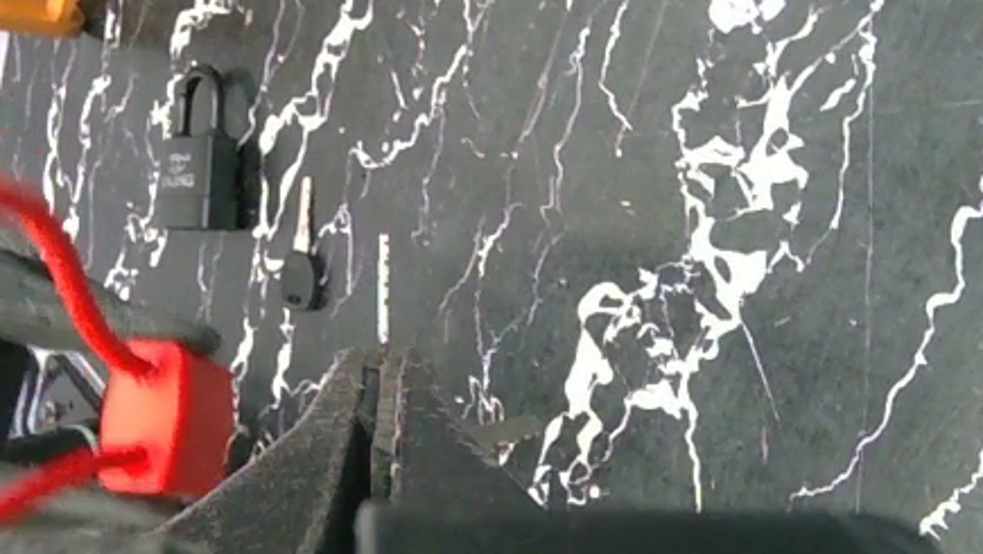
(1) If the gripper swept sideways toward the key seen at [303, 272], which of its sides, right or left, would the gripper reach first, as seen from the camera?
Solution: Right.
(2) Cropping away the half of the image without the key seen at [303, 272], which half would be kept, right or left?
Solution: Left.
